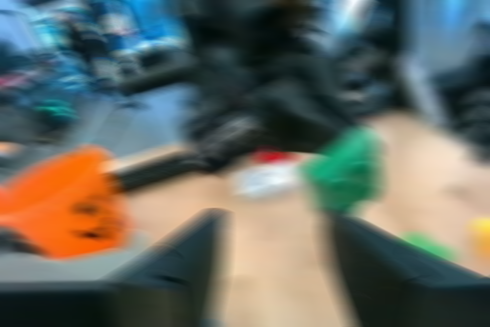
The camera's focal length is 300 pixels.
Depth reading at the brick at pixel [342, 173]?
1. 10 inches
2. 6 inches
2.
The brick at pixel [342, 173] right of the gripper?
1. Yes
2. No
1.
